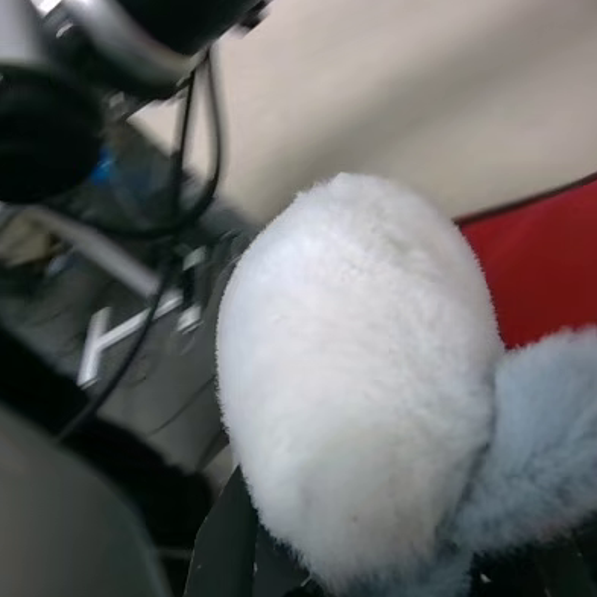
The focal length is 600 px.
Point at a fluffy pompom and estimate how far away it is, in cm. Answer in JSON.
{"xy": [359, 371], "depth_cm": 6.1}
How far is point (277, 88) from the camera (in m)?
0.358
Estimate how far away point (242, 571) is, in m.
0.062
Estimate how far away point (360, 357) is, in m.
0.061
